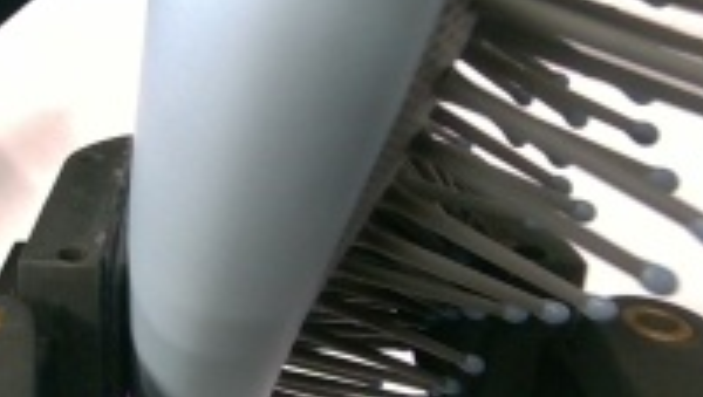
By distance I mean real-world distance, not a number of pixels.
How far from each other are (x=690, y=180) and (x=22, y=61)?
37.3cm

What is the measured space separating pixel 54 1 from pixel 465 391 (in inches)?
18.74

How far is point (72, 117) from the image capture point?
0.393 meters

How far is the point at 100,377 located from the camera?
0.253 feet

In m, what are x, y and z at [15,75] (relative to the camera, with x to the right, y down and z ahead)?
(-0.207, -0.077, 0.443)

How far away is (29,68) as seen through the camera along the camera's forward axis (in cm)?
44.2

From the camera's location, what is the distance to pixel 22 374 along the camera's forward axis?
0.205 ft

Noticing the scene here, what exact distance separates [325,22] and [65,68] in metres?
0.416

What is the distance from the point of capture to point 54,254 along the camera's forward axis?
7.5 cm

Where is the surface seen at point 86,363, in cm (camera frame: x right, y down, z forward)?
(-2.8, 1.7, 7.6)

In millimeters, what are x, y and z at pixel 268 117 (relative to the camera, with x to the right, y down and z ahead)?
(-6, -6, 53)

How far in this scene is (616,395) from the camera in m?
0.072

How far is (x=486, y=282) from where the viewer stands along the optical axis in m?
0.080

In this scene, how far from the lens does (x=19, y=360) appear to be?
6.4 centimetres

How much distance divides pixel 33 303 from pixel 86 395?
1.2 cm

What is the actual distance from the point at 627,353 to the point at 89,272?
0.051m

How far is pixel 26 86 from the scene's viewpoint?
1.412 feet
